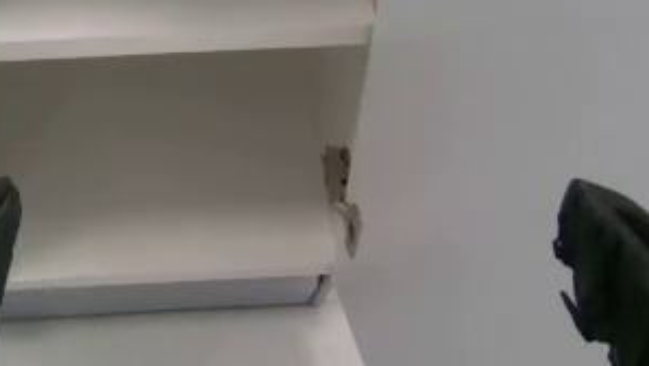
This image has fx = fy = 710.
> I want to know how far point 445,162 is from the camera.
16.6 in from the camera.
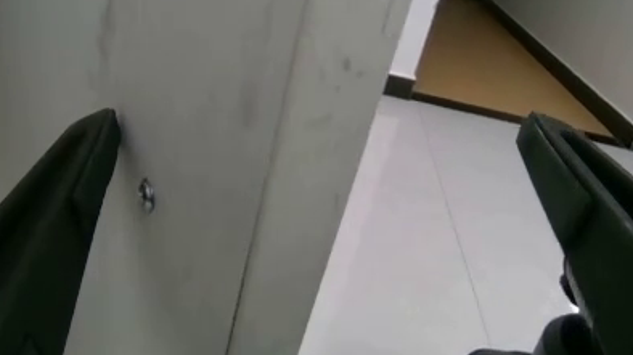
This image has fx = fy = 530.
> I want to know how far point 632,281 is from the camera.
3.6 in from the camera.
